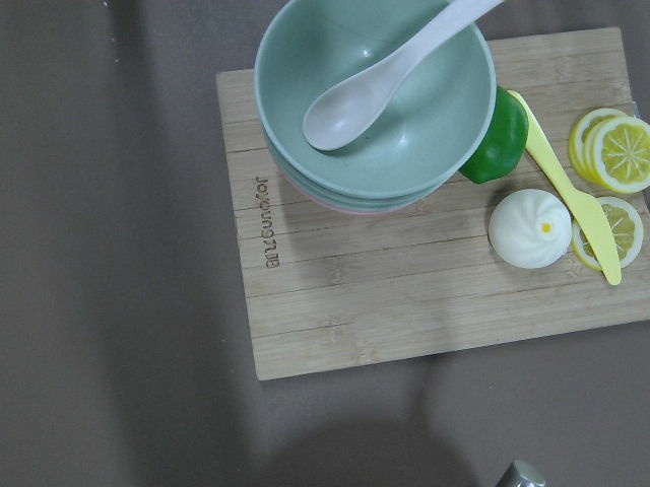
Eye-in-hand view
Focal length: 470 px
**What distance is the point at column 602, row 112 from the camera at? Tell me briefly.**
The point at column 602, row 112 has a depth from the camera of 37.2 cm.

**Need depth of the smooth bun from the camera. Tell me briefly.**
Seen from the camera, the smooth bun lies at a depth of 34.0 cm.

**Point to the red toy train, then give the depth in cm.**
I can't answer that: there isn't a red toy train in the photo.

